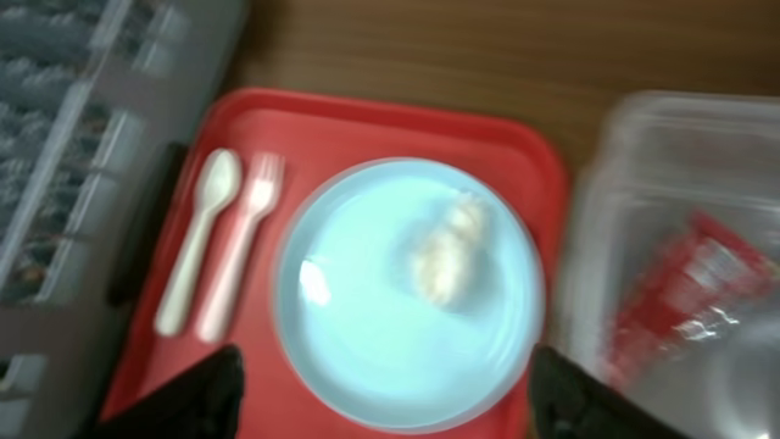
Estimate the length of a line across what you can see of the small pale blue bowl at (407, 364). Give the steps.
Physical span ~ 18.7 cm
Opposite edges: (276, 296), (542, 296)
Span in the image = 542 - 276 = 266 px
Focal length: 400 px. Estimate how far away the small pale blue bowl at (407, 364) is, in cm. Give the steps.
Distance from the camera = focal length * physical span / span in the image = 400 * 18.7 / 266 = 28.1 cm
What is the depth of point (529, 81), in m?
0.310
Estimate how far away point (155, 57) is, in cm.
30.8
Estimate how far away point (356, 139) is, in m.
0.326
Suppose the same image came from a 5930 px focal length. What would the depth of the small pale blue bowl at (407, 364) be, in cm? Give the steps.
Distance from the camera = focal length * physical span / span in the image = 5930 * 18.7 / 266 = 416.9 cm
